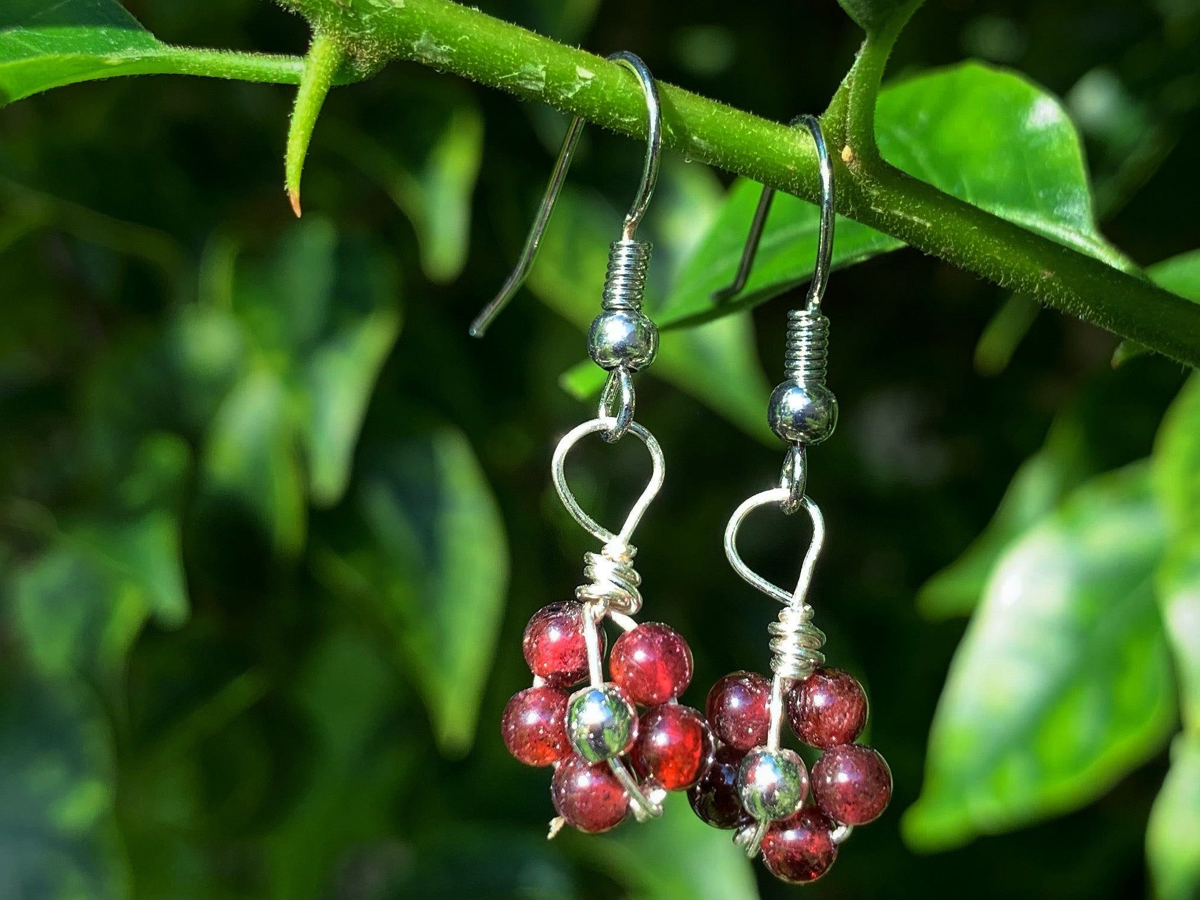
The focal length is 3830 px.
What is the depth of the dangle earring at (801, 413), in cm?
16.6
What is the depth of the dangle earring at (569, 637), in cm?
16.6
